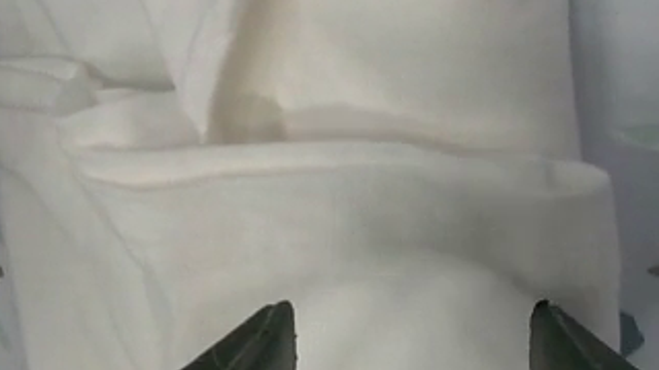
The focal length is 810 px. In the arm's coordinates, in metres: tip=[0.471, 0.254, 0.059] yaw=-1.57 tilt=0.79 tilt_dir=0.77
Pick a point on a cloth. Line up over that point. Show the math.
Cloth: at (307, 101)
Spot straight below the gripper: (473, 280)
Error right in the image ≈ -0.040 m
Error up in the image ≈ 0.034 m
Image right, in the arm's axes = (cos(yaw), sin(yaw)) = (cos(-1.57), sin(-1.57)) = (0.001, -1.000)
Image up, in the arm's axes = (-sin(yaw), cos(yaw)) = (1.000, 0.001)
Move = error right × image right + error up × image up = -0.040 × (0.001, -1.000) + 0.034 × (1.000, 0.001) = (0.034, 0.040) m
New position = tip + move = (0.471, 0.254) + (0.034, 0.040) = (0.505, 0.294) m
Distance to move = √(0.034² + 0.040²) = 0.052 m
Lined up already (within 0.02 m)? 0.052 ≥ 0.02, so no
